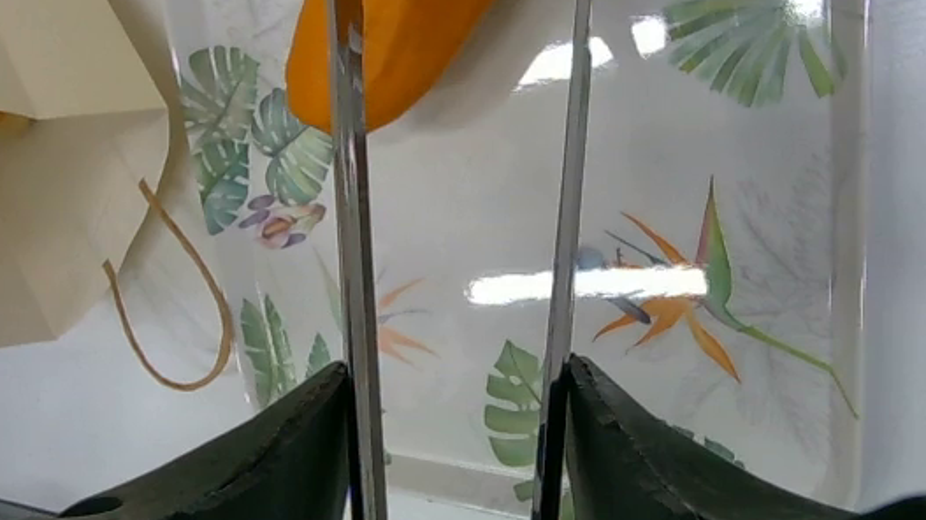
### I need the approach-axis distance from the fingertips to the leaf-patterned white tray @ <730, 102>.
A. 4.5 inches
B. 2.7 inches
A.

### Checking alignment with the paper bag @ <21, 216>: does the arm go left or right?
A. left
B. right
A.

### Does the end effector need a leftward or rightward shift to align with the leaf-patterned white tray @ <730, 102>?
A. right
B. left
A.

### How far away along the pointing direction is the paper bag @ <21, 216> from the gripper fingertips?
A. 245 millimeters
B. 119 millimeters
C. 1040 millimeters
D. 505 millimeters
A.

